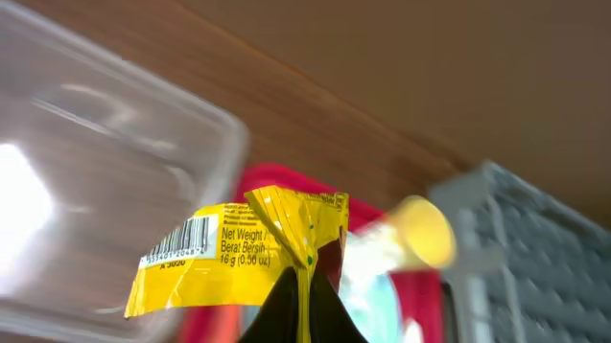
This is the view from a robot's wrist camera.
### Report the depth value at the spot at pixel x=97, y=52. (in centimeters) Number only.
23.9

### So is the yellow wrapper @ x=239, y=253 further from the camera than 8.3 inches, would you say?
No

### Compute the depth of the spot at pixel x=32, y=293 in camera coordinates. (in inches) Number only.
9.1

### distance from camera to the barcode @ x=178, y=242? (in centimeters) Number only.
12.2

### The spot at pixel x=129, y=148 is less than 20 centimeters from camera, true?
No

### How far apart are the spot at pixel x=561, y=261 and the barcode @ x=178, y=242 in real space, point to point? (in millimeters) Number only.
661

